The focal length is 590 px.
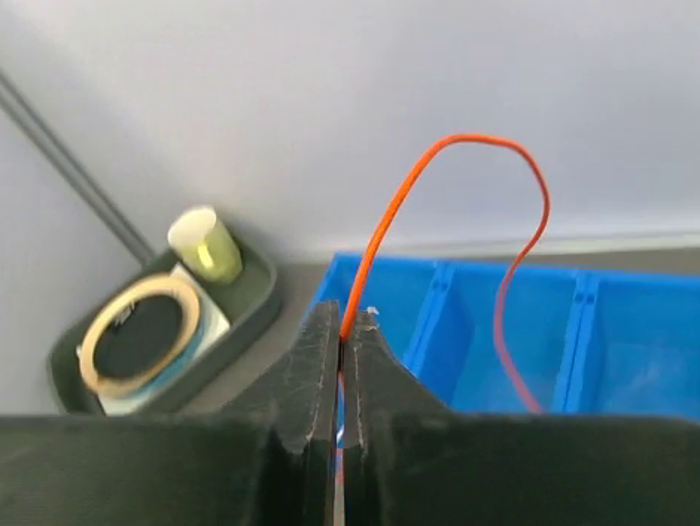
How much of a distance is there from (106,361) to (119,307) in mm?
95

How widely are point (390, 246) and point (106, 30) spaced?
0.48 meters

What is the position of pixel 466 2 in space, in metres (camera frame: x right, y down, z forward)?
(0.117, -0.261, 0.579)

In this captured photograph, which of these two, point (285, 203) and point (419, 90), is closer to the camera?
point (419, 90)

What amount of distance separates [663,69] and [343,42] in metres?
0.34

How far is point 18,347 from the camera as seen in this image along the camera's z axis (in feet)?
2.77

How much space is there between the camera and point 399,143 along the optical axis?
737 millimetres

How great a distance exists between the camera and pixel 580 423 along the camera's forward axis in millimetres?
35

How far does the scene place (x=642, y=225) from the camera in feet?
2.42

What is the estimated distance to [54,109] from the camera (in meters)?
0.84

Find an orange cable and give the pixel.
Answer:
(468, 137)

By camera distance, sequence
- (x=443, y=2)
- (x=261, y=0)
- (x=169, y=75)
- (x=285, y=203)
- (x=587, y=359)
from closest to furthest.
(x=587, y=359) → (x=443, y=2) → (x=261, y=0) → (x=169, y=75) → (x=285, y=203)

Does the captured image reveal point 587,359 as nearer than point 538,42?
Yes

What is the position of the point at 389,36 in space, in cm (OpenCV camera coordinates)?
(4.3, -24.6, 62.9)

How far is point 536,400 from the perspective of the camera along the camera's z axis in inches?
24.94

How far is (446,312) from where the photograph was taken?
63.8 cm

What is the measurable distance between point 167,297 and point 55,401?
0.21 m

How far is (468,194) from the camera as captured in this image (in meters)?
0.77
